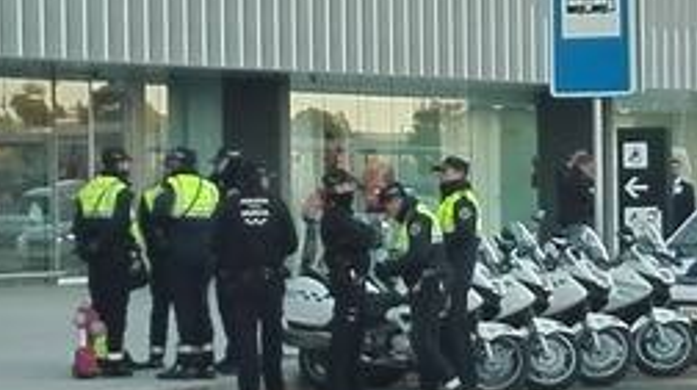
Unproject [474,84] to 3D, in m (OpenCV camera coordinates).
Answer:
(1.83, -1.61, 36.65)

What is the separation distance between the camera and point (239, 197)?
1733 centimetres

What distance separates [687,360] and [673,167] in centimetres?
911

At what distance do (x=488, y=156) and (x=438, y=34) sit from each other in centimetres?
506

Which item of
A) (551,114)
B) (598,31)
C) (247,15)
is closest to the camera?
(598,31)

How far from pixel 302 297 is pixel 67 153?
1405 centimetres

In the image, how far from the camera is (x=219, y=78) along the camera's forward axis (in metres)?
33.7

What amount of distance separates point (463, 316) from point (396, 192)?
977mm

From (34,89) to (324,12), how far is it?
397 centimetres

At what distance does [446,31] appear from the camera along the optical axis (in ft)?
113

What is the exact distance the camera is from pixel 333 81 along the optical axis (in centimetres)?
3517

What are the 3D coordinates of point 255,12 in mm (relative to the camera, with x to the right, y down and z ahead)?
(-1146, -2259, 31348)

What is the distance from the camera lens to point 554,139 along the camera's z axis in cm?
3966

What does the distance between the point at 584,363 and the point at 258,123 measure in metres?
15.2

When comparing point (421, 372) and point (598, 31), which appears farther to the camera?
point (598, 31)

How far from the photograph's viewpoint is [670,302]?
2080 centimetres

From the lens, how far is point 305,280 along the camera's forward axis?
1828 centimetres

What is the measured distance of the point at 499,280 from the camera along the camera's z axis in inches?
726

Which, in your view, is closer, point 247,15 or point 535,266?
point 535,266

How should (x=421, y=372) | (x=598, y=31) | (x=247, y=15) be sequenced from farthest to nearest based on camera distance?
(x=247, y=15) > (x=598, y=31) > (x=421, y=372)

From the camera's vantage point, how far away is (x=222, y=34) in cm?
3088

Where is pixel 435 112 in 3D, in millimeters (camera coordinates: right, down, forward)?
(1312, -1249, 37999)

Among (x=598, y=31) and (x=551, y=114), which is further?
(x=551, y=114)
